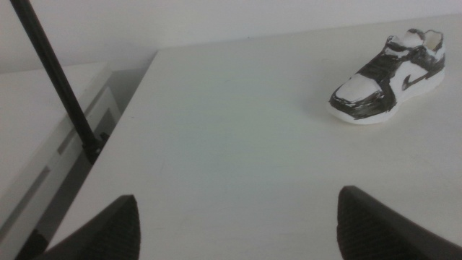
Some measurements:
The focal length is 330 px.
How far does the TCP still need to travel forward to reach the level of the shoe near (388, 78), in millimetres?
245 millimetres
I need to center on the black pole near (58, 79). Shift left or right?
left
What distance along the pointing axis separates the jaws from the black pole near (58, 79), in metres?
0.321 metres
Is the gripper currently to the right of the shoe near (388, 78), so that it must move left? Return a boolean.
false
